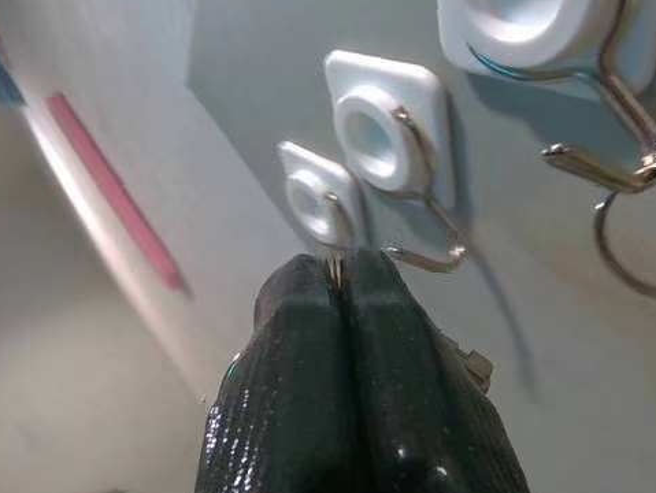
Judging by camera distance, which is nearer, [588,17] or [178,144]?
[588,17]

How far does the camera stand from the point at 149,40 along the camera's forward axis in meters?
0.28

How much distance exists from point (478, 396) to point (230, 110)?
0.19 m

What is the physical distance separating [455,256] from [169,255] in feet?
1.68

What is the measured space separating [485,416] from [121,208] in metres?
0.62

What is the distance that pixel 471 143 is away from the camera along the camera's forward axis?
0.13 meters

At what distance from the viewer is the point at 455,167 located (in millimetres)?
140

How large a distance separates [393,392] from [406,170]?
0.280 ft

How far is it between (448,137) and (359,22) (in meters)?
0.04

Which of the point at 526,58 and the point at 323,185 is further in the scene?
the point at 323,185

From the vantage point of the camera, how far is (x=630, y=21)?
85 millimetres

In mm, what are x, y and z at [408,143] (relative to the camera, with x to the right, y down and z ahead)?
(19, -25, 134)

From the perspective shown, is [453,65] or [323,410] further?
[453,65]

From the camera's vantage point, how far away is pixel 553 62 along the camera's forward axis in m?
0.09

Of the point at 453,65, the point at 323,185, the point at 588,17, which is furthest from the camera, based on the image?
the point at 323,185

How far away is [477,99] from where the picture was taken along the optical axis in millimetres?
121

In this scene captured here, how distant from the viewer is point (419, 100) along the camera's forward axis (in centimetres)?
12.8

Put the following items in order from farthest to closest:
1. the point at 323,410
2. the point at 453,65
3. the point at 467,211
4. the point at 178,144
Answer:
the point at 178,144 > the point at 467,211 > the point at 453,65 > the point at 323,410

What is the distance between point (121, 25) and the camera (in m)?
0.30

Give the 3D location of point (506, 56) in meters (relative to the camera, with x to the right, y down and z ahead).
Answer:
(0.030, -0.032, 0.095)

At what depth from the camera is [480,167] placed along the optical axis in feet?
0.44

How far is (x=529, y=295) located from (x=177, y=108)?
0.705ft

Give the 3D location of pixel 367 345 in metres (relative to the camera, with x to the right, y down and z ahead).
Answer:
(0.005, 0.012, 0.070)
